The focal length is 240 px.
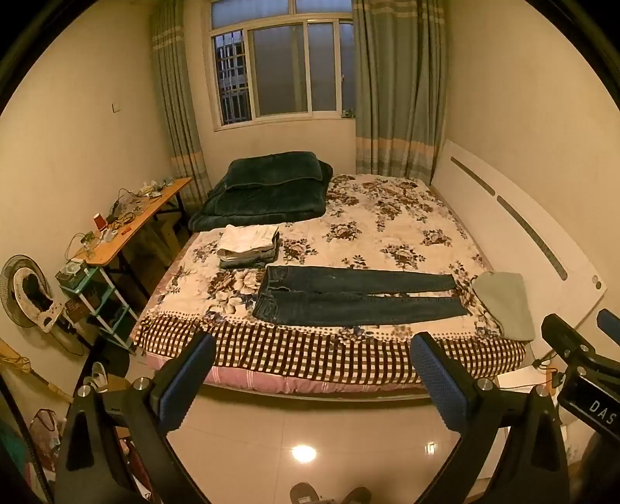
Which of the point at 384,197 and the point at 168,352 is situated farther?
the point at 384,197

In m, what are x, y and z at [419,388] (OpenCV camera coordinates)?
(0.427, 0.498, 0.777)

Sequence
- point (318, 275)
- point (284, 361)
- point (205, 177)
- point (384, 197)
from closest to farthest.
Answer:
point (284, 361) → point (318, 275) → point (384, 197) → point (205, 177)

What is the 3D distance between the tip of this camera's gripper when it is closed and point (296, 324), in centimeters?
84.1

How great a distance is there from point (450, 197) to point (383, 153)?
2.633 ft

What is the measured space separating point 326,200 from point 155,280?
165.0 cm

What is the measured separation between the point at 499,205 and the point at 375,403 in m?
1.410

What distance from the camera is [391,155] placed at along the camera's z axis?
83.09 inches

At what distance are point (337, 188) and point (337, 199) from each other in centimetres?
20.0

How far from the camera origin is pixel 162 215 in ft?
6.906

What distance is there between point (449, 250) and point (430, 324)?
60.9 centimetres

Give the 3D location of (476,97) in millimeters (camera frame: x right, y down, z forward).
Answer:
(1281, -1302, 1165)

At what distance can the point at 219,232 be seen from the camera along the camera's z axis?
152.4 cm

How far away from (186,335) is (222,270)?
430mm

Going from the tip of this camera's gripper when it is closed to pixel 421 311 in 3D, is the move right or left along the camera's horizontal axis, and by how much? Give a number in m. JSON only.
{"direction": "right", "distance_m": 0.482}

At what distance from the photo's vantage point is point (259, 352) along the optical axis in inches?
33.22

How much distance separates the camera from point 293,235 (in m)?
1.435

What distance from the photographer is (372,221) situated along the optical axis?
5.009 feet

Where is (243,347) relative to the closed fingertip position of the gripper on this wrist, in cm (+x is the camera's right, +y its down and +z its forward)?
(-27.3, 29.6, 73.2)

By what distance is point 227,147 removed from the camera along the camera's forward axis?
2.343m

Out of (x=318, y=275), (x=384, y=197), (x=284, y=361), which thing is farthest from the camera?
(x=384, y=197)

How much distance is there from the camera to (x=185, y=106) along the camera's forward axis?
1.824 metres

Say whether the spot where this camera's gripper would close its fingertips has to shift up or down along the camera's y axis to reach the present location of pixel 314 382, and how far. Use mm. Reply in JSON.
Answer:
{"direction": "down", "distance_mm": 396}

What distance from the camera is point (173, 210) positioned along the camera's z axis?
1.990m

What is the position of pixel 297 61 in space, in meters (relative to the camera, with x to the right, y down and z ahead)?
(-0.157, -2.016, 1.715)

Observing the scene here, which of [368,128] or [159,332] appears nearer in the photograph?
[159,332]

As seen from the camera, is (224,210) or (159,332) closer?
(159,332)
